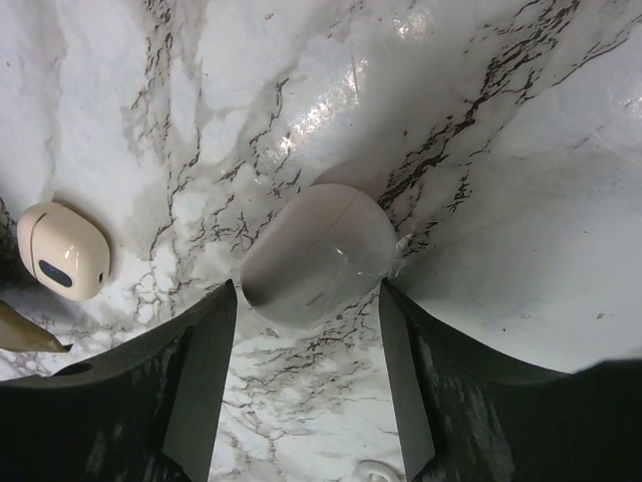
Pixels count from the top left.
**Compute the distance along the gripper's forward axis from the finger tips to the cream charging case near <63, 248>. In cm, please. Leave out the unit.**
3.6

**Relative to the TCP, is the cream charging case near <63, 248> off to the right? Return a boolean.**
false

